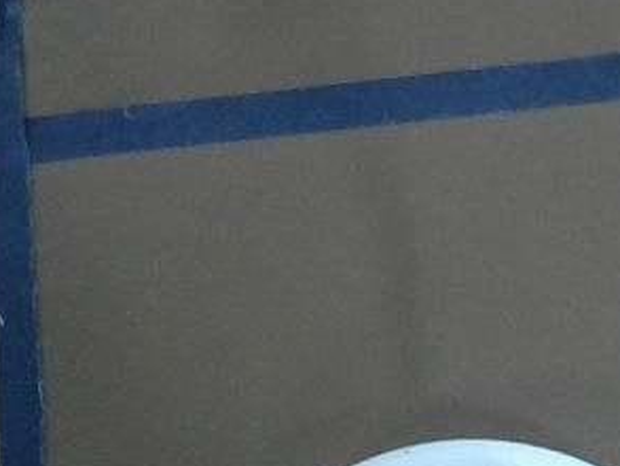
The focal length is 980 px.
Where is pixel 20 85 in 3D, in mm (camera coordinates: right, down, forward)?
(-60, -30, 214)

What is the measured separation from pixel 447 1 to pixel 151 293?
0.281ft

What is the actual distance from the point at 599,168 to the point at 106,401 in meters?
0.111

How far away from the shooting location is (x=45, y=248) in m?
0.209

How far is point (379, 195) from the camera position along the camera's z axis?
7.90 inches

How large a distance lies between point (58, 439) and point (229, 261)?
1.96 inches

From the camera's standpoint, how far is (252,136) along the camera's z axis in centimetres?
20.6

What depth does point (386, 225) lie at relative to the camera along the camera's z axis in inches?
7.86

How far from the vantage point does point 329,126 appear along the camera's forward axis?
204 mm

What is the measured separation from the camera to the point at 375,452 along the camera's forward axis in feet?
0.637

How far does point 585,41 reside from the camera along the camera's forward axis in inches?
7.83

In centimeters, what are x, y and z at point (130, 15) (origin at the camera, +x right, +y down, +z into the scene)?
(-3.7, -4.5, 21.3)

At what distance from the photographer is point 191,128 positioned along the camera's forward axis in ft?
0.683

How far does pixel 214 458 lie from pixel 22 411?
41 millimetres

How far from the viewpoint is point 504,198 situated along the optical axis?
19.7cm

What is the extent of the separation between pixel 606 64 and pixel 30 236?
0.405ft

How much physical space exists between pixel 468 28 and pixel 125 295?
3.51 inches

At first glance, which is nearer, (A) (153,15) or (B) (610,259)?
(B) (610,259)

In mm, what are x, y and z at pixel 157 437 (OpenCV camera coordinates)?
(-31, 41, 201)
